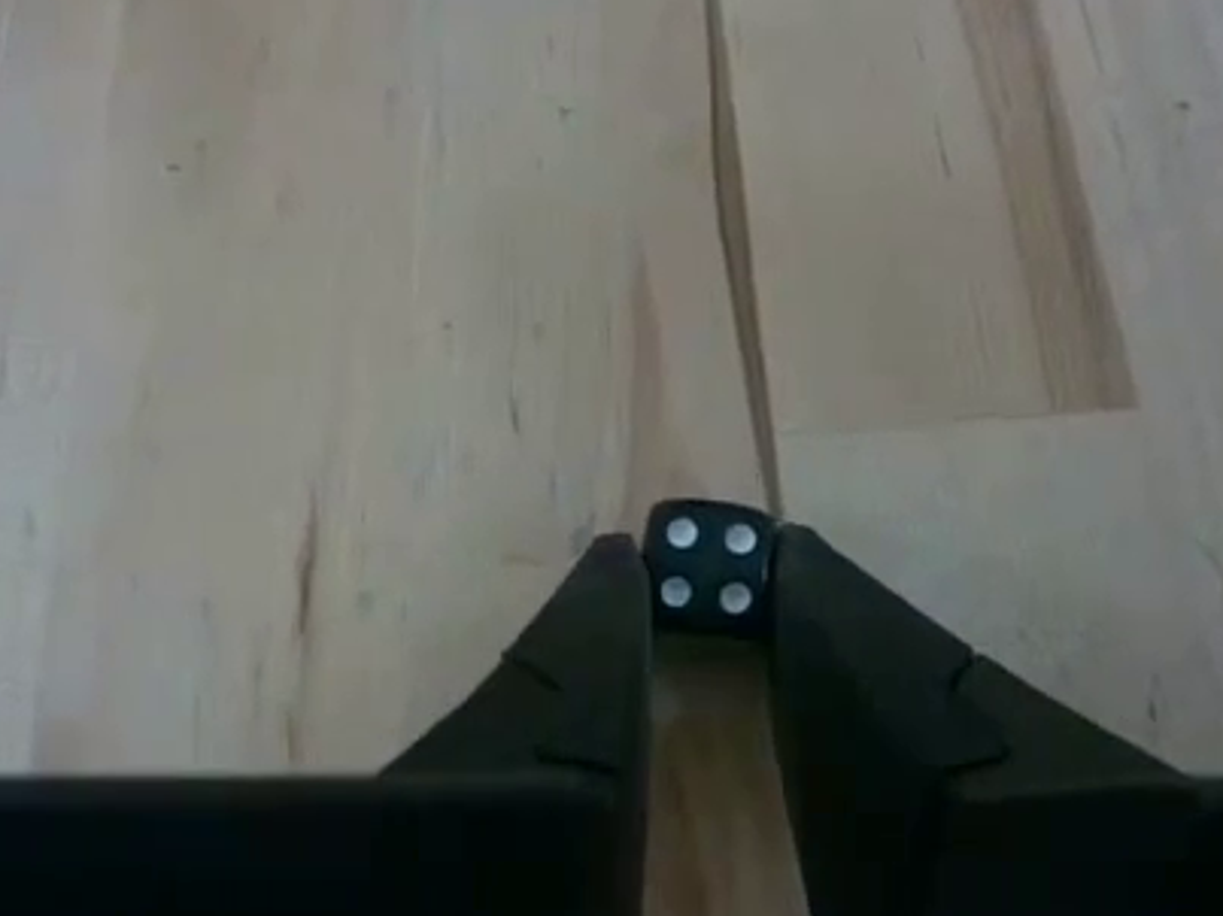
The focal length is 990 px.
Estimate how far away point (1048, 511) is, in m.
0.113
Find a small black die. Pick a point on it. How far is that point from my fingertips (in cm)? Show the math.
Where the fingertips would meet: pixel (712, 568), depth ≈ 11.0 cm
Small black die: pixel (711, 571), depth ≈ 10.1 cm
Forward = object depth - fingertip depth = 10.1 - 11.0 = -0.9 cm
Right of the fingertips ≈ -0.1 cm
Down from the fingertips ≈ -0.1 cm
Straight-line distance = sqrt(forward^2 + right^2 + down^2) = sqrt((-0.9)^2 + (-0.1)^2 + (-0.1)^2) = 0.9 cm
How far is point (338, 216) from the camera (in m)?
0.131
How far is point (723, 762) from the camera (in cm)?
10.6
